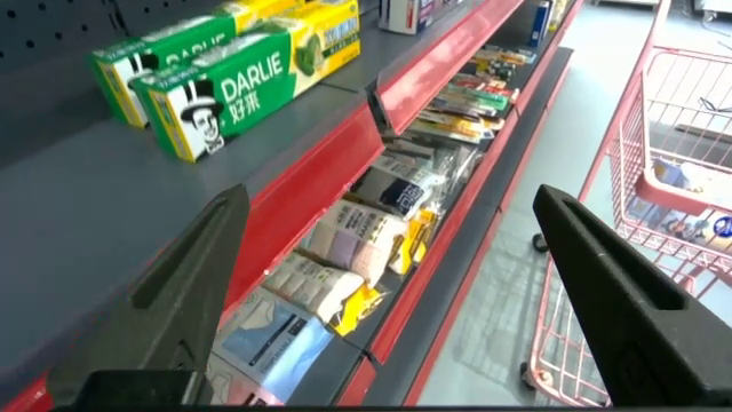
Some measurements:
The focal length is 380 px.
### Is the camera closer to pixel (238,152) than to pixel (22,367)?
no

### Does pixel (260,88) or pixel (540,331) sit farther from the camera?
pixel (540,331)

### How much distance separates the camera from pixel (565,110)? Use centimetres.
208.4 cm

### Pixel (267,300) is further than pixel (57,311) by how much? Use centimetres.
45.8 cm

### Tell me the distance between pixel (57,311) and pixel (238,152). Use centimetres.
12.1 cm

